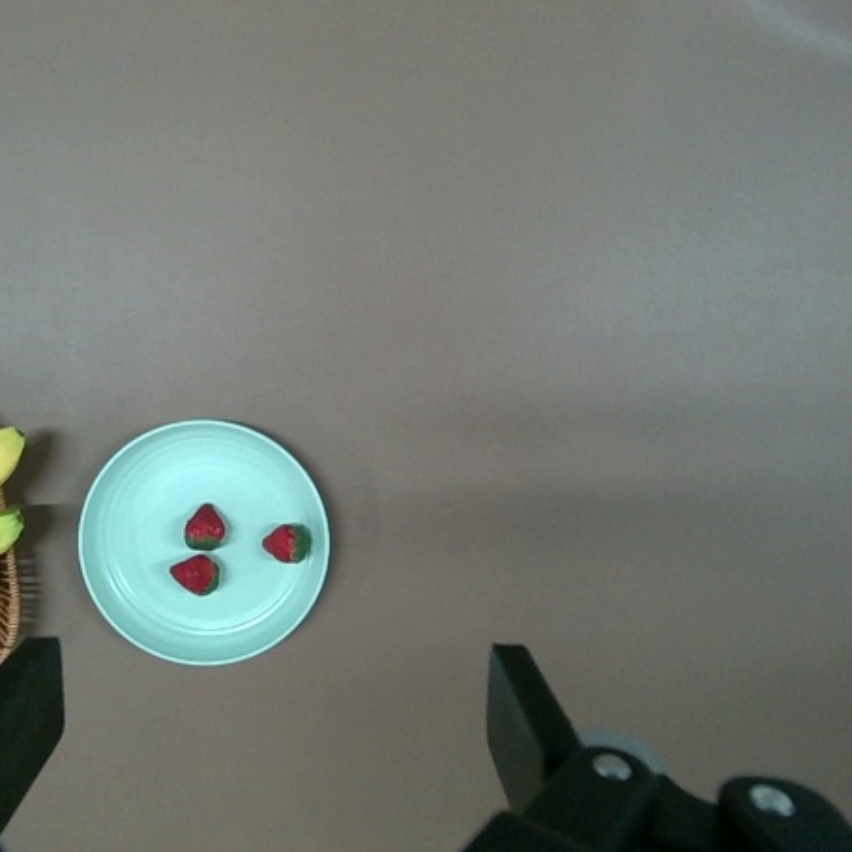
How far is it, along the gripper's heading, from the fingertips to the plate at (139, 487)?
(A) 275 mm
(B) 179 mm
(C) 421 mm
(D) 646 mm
C
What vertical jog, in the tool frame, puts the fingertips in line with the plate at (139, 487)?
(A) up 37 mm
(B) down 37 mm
B
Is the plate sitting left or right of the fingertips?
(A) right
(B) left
B
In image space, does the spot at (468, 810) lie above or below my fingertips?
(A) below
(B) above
A
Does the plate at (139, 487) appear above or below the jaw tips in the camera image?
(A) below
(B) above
B
